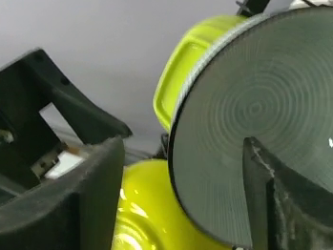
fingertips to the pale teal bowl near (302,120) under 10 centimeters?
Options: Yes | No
Yes

